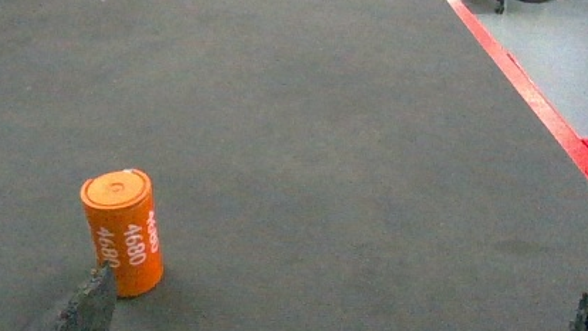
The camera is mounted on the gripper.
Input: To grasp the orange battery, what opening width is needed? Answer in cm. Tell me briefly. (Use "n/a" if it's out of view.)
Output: roughly 4.2 cm
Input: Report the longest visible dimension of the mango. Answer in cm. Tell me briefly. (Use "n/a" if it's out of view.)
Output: n/a
